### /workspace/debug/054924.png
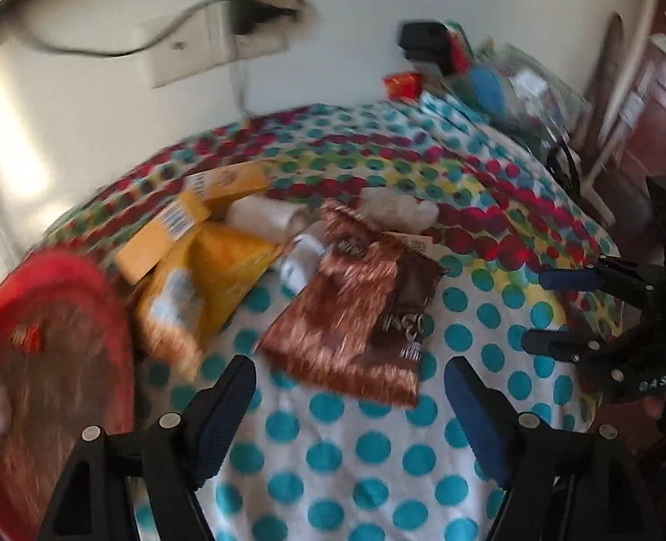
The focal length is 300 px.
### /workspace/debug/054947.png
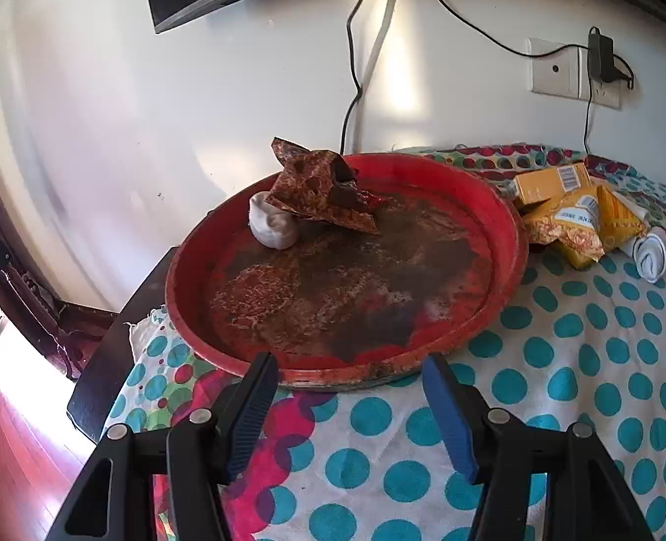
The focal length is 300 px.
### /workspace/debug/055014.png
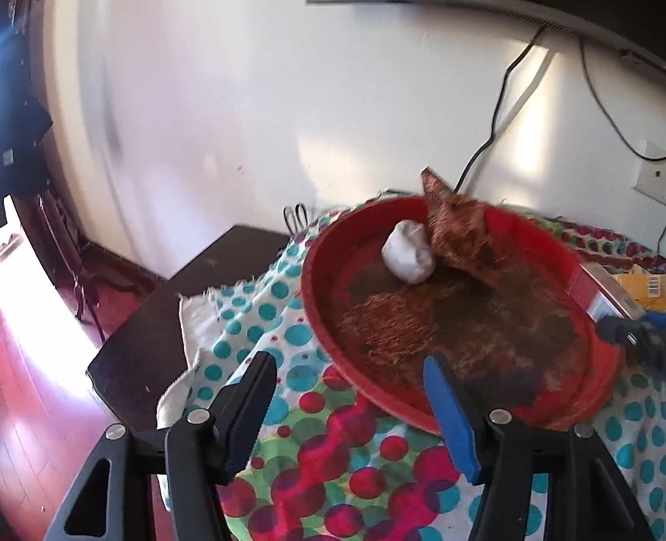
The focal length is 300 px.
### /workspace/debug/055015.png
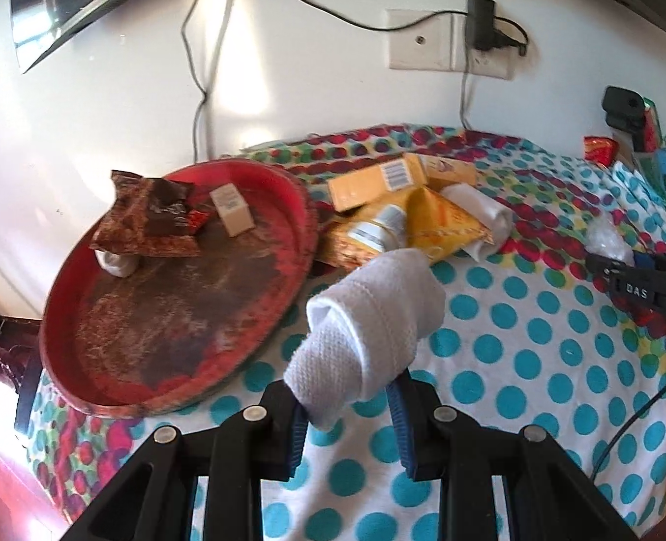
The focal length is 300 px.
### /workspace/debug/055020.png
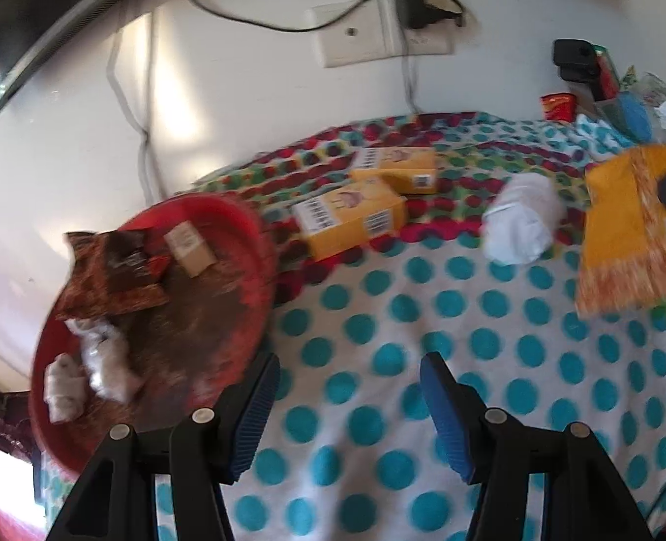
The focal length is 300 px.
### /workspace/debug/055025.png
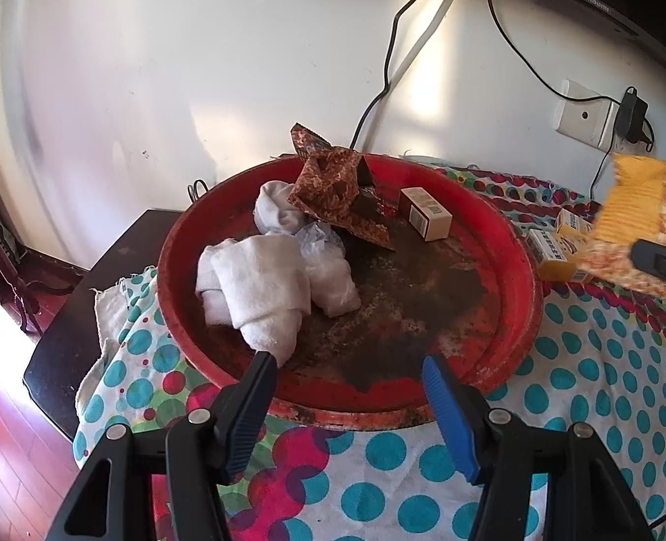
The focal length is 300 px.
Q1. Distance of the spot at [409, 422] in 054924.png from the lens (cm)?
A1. 18.5 cm.

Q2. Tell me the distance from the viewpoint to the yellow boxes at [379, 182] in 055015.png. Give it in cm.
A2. 25.2 cm.

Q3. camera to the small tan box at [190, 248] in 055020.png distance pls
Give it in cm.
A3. 26.3 cm.

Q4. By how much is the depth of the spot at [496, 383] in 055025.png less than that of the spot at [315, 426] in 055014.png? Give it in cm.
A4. 4.4 cm.

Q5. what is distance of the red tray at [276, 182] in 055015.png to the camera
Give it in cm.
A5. 31.5 cm.

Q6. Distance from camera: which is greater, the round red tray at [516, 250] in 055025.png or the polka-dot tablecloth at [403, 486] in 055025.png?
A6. The round red tray.

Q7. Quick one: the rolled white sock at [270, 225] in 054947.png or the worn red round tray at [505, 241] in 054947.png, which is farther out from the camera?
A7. The rolled white sock.

